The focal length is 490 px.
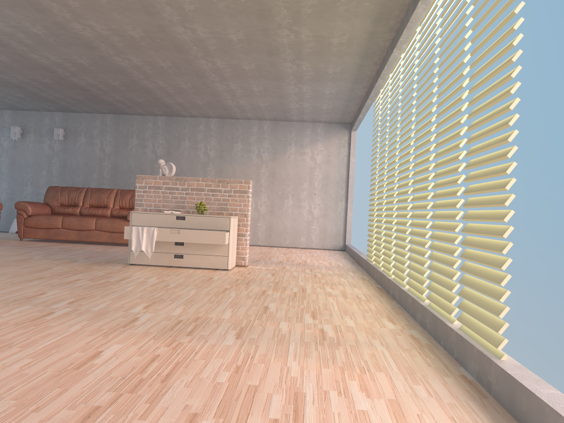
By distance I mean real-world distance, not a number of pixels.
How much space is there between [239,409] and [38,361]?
3.18ft

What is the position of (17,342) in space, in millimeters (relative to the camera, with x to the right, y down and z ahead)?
(-1265, 625, 2336)

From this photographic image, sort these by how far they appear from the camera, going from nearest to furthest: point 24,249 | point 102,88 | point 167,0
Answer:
point 167,0 → point 24,249 → point 102,88

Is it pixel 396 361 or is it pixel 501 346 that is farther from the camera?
pixel 396 361

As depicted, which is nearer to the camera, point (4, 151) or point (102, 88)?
point (102, 88)

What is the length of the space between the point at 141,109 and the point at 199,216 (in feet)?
14.7

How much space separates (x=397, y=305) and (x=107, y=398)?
2595 mm

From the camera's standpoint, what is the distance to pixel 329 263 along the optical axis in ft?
22.6

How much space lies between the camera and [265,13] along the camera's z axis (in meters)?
4.41

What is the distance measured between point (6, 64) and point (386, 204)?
532 cm

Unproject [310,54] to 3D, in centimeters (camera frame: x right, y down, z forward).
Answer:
(32, -176, 547)

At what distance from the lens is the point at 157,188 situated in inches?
235

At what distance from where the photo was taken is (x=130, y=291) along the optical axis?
12.7 feet

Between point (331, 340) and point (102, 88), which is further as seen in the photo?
point (102, 88)

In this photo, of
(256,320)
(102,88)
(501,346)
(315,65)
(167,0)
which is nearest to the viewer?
(501,346)

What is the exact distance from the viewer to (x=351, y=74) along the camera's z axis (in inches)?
243

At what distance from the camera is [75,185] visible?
9776 mm

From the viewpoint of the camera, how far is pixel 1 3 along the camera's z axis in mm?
4484

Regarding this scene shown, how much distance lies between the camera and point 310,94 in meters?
7.30

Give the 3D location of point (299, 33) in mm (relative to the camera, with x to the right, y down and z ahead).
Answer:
(178, -1768, 4861)

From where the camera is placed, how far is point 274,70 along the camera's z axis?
20.3 feet

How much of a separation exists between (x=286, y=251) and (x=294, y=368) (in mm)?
6391

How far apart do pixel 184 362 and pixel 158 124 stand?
8.16 metres
